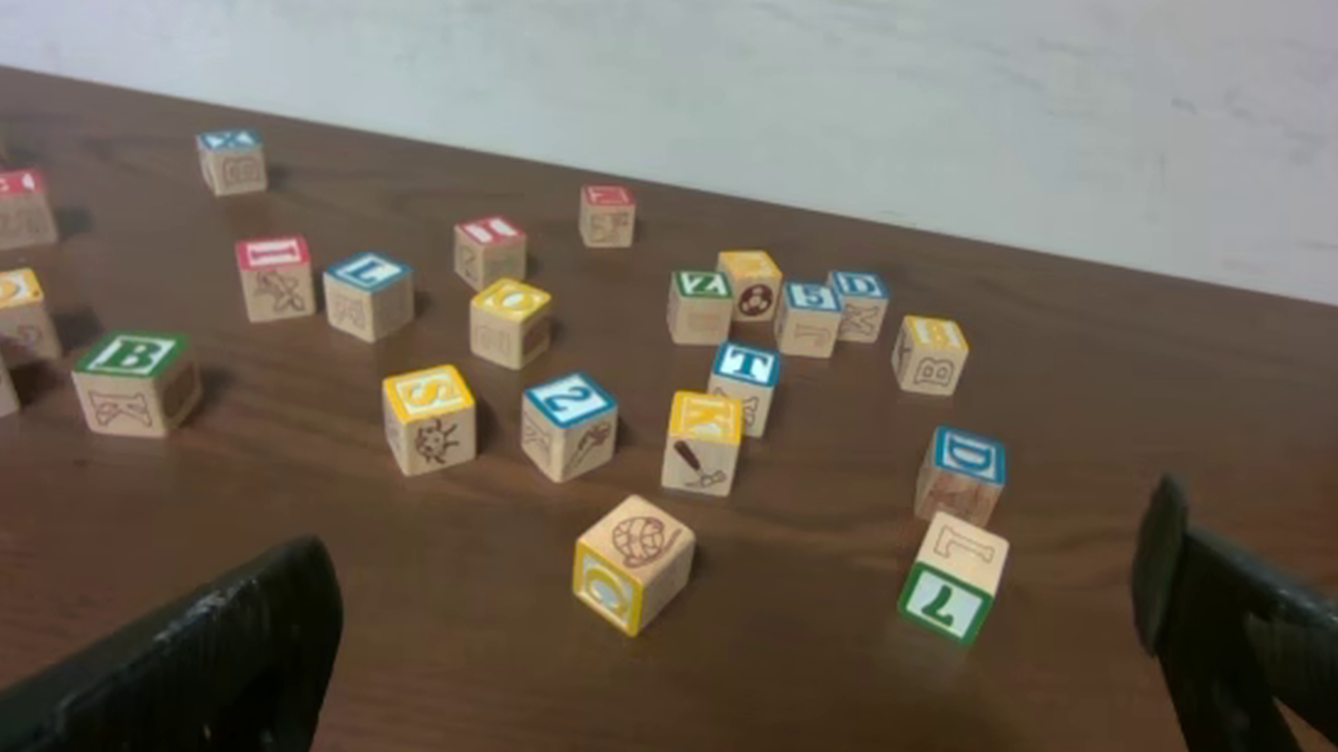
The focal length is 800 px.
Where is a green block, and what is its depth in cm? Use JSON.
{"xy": [944, 603], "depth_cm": 29.3}
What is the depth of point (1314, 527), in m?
0.395
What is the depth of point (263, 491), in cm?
30.4
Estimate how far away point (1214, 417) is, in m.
0.466
